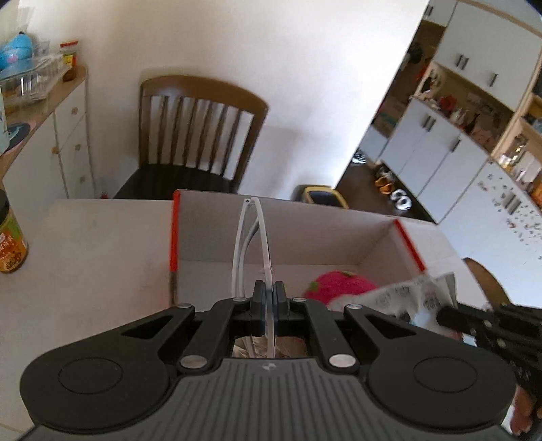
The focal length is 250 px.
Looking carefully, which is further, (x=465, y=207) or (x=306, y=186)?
(x=465, y=207)

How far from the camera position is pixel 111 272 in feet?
0.802

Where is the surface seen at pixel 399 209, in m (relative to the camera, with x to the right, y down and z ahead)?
(1.238, -0.155, 2.174)

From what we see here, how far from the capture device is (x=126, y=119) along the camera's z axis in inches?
30.77

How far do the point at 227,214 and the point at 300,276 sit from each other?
0.138 m

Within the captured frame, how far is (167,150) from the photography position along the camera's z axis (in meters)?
0.884

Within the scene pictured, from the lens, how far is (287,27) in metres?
0.703

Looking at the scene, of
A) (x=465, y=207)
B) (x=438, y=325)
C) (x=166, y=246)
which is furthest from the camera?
(x=465, y=207)

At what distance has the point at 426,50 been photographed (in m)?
1.874

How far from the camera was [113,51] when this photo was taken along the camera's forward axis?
1.880 ft

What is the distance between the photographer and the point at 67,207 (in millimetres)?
275

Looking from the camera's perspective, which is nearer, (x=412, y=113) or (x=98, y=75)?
(x=98, y=75)

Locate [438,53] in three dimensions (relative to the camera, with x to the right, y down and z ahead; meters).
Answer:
(1.590, -1.609, 1.546)

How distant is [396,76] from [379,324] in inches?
121.95

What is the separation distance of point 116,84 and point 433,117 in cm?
237.2

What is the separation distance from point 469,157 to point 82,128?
2.451 meters

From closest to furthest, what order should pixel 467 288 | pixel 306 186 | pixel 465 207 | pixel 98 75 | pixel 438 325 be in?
pixel 438 325 → pixel 467 288 → pixel 98 75 → pixel 306 186 → pixel 465 207

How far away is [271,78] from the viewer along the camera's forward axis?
0.858m

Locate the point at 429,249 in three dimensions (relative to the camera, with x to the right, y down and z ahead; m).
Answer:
(0.364, 0.052, 0.491)

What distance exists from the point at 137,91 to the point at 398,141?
2.336 m

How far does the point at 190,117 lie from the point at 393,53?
93.5 cm

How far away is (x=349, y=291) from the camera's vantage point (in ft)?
0.756

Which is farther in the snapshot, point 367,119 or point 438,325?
point 367,119
